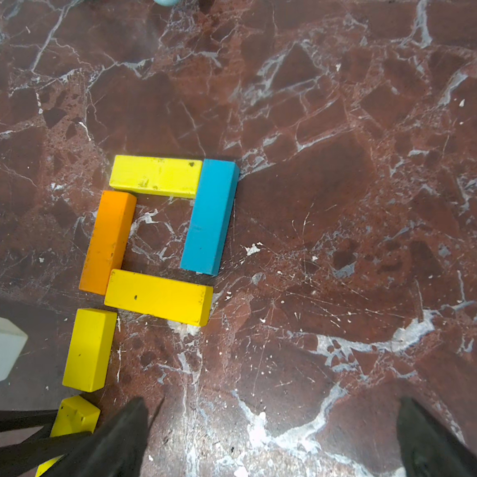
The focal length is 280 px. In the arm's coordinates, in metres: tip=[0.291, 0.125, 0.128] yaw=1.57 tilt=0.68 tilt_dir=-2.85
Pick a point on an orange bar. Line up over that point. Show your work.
Orange bar: at (107, 243)
Where the gripper would land: (307, 352)
Gap right in the picture: about -0.174 m
Gap up in the picture: about 0.082 m
Picture right, in the arm's axes = (cos(yaw), sin(yaw)) = (cos(1.57), sin(1.57)) = (0.001, 1.000)
Picture up, in the arm's axes = (-sin(yaw), cos(yaw)) = (-1.000, 0.001)
Move = gap right * picture right + gap up * picture up = -0.174 * (0.001, 1.000) + 0.082 * (-1.000, 0.001) = (-0.082, -0.174) m
Goal = tip + move = (0.291, 0.125) + (-0.082, -0.174) = (0.209, -0.049) m
Distance to move = sqrt((-0.082)^2 + (-0.174)^2) = 0.192 m
Lined up to begin with (within 0.02 m)? 0.192 >= 0.02, so no
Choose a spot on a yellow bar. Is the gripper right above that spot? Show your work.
Yellow bar: at (156, 176)
Where the gripper would land: (307, 352)
Gap right in the picture: about -0.130 m
Gap up in the picture: about 0.137 m
Picture right, in the arm's axes = (cos(yaw), sin(yaw)) = (cos(1.57), sin(1.57)) = (0.001, 1.000)
Picture up, in the arm's axes = (-sin(yaw), cos(yaw)) = (-1.000, 0.001)
Move = gap right * picture right + gap up * picture up = -0.130 * (0.001, 1.000) + 0.137 * (-1.000, 0.001) = (-0.137, -0.130) m
Goal = tip + move = (0.291, 0.125) + (-0.137, -0.130) = (0.154, -0.005) m
Distance to move = sqrt((-0.137)^2 + (-0.130)^2) = 0.189 m
Lined up (within 0.02 m)? 0.189 >= 0.02, so no
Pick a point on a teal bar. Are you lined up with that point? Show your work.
Teal bar: at (209, 217)
Where the gripper would land: (307, 352)
Gap right in the picture: about -0.077 m
Gap up in the picture: about 0.099 m
Picture right, in the arm's axes = (cos(yaw), sin(yaw)) = (cos(1.57), sin(1.57)) = (0.001, 1.000)
Picture up, in the arm's axes = (-sin(yaw), cos(yaw)) = (-1.000, 0.001)
Move = gap right * picture right + gap up * picture up = -0.077 * (0.001, 1.000) + 0.099 * (-1.000, 0.001) = (-0.099, -0.077) m
Goal = tip + move = (0.291, 0.125) + (-0.099, -0.077) = (0.192, 0.048) m
Distance to move = sqrt((-0.099)^2 + (-0.077)^2) = 0.125 m
Lined up (within 0.02 m)? 0.125 >= 0.02, so no
